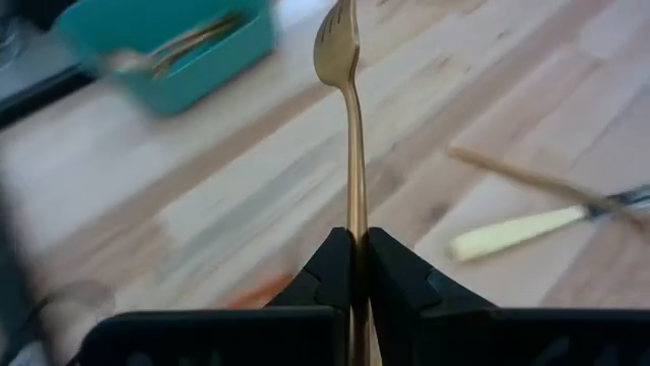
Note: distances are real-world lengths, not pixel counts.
The estimated distance from the spot at pixel 67,302 to the spot at pixel 493,230 is 13.6 inches.
Seen from the camera, of the spot at pixel 44,337 and the spot at pixel 202,59 the further one is the spot at pixel 202,59.
The camera is separated from the spot at pixel 567,304 by 9.3 inches.
The spot at pixel 493,230 has a depth from the camera of 10.6 inches.
The 3D distance between the spot at pixel 239,219 and the spot at pixel 44,337 comes to 6.5 inches.
Between the spot at pixel 567,304 and the spot at pixel 202,59, the distance is 14.9 inches.
